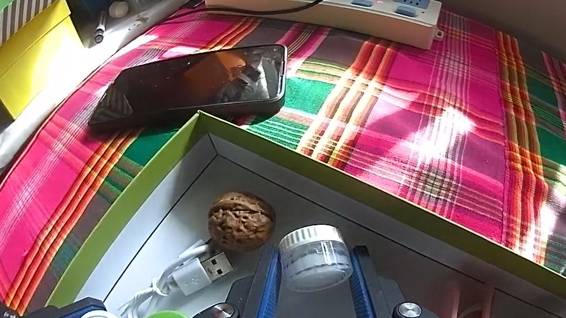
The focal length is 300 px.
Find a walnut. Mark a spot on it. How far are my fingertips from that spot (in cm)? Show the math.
Where the fingertips would meet: pixel (314, 260), depth ≈ 12.9 cm
Walnut: pixel (240, 223), depth ≈ 11.9 cm
Ahead = object depth - fingertip depth = 11.9 - 12.9 = -1.0 cm
Right of the fingertips ≈ -3.1 cm
Down from the fingertips ≈ -1.8 cm
Distance = √(ahead² + right² + down²) = √((-1.0)² + (-3.1)² + (-1.8)²) = 3.7 cm
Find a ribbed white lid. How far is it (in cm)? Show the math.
Pixel: (312, 234)
Edges: (280, 241), (339, 231)
Size in the image = √((339 - 280)² + (241 - 231)²) = 60 px
True size ≈ 2.3 cm
Depth = focal length × true size / size in the image = 300 × 2.3 / 60 = 11.5 cm
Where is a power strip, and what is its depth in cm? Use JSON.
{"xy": [400, 17], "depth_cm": 22.0}
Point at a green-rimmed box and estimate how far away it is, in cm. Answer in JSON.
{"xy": [435, 260], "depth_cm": 12.4}
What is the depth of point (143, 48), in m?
0.261
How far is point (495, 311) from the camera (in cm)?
11.0
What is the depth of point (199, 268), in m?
0.118
